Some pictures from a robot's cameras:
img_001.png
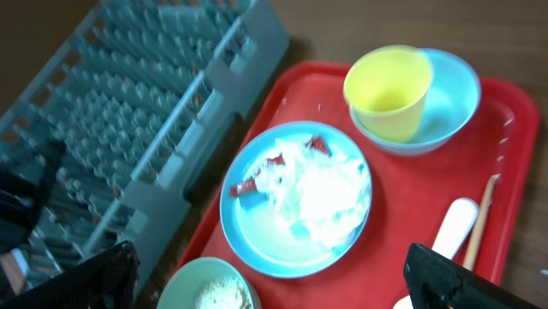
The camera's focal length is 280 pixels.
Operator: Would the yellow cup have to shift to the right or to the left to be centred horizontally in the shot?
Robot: left
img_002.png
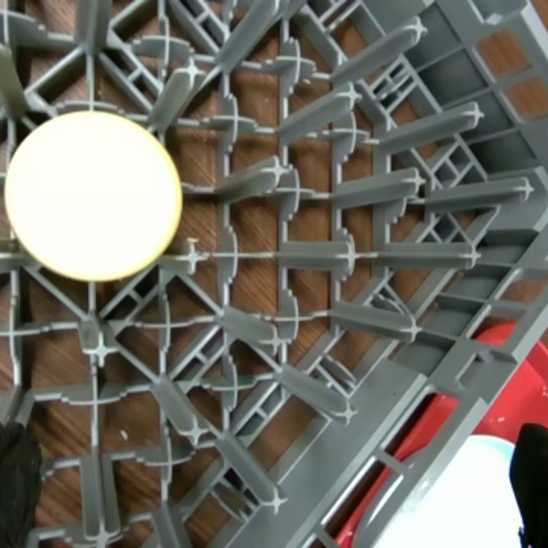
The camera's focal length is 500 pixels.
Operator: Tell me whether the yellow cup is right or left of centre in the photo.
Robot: left
